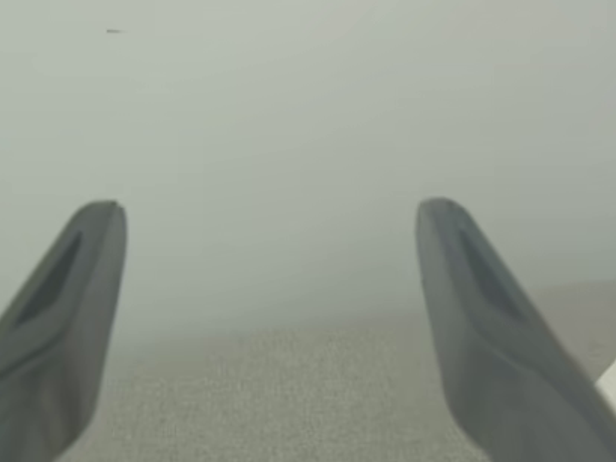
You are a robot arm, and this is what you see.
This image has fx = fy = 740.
What's the depth of the spot at (x=125, y=402) in this frame in cm? Leave out the unit.
39.9
Estimate the distance between the camera and the spot at (x=612, y=94). In cm, please. Leave out the unit.
56.4
Along the viewing direction, how far away is the spot at (x=294, y=456) in cm? Leave out the unit.
34.0
The spot at (x=139, y=145) is how far from the camera in cm? Leave out the unit.
54.5
What is the depth value of the spot at (x=73, y=21) in cm? Leave out the unit.
50.3
Distance of the spot at (x=3, y=250) from the lens in cm? Leave out the unit.
57.2
distance from camera to the spot at (x=79, y=100) in cm? Leave out the unit.
52.7
